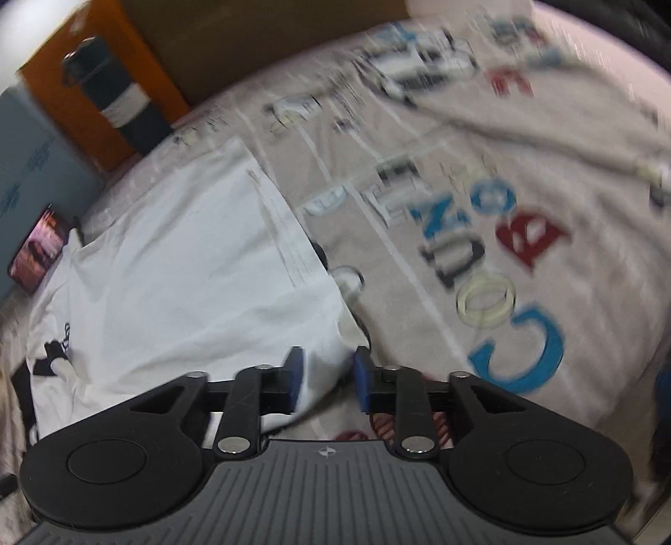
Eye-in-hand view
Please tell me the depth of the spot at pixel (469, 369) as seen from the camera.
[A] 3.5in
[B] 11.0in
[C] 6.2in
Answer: [C] 6.2in
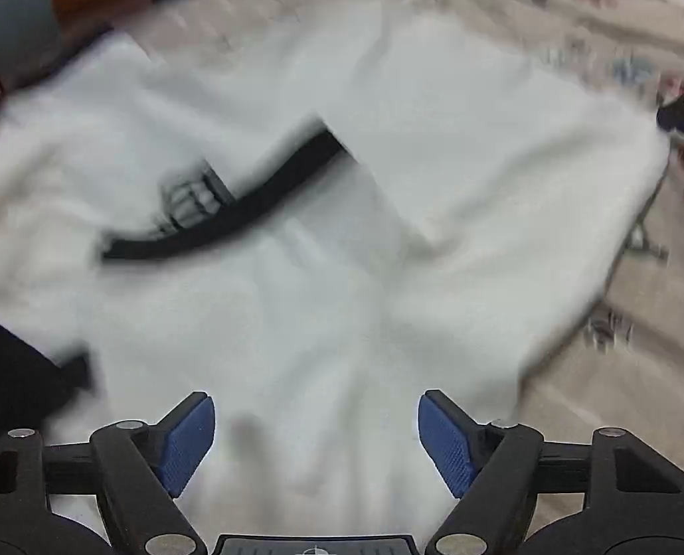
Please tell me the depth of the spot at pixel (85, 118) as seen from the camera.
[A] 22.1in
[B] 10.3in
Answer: [B] 10.3in
